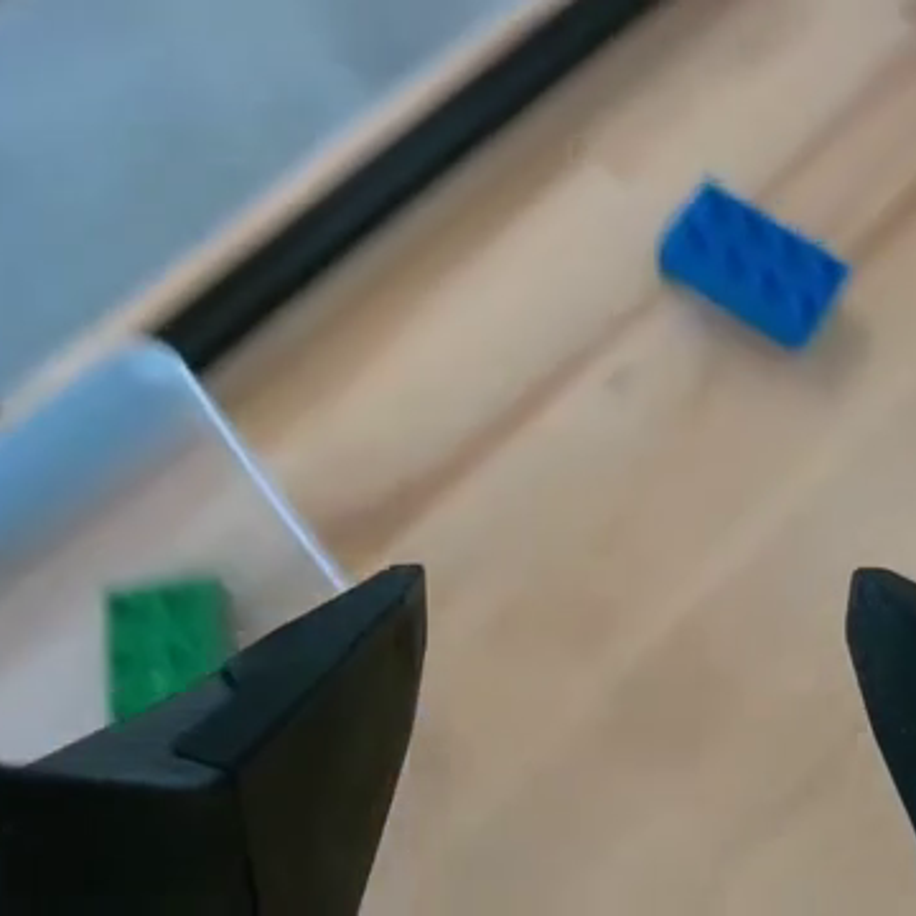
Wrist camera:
I'm curious how wide the blue block near x=739, y=258 is. In centimeters, please. -> Approximately 3.6 cm
Roughly how long would you say the blue block near x=739, y=258 is? In centimeters, please. -> Approximately 6.4 cm
